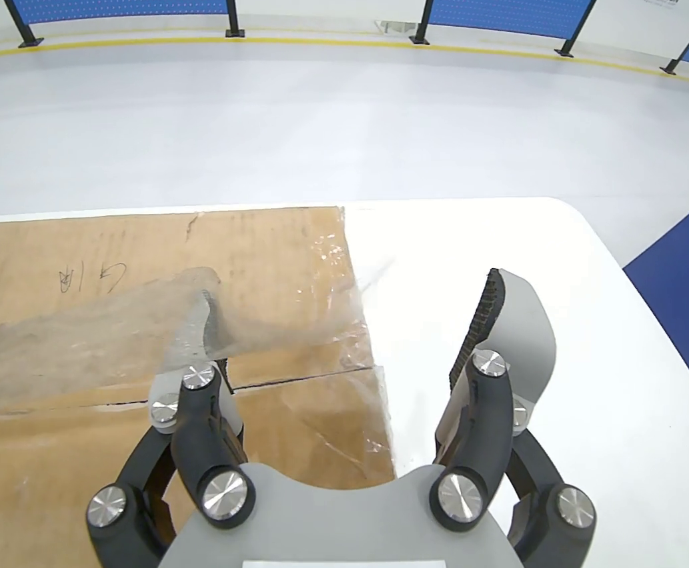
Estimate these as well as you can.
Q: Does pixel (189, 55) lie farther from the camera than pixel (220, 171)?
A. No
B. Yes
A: B.
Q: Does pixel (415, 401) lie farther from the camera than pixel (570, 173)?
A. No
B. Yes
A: A.
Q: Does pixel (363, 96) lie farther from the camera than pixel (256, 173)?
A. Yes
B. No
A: A.
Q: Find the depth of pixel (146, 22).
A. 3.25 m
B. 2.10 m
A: B.
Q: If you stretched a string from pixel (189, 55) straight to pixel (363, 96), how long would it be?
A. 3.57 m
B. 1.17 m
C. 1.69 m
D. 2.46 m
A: B.
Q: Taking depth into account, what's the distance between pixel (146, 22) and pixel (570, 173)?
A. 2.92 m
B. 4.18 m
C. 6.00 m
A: A.
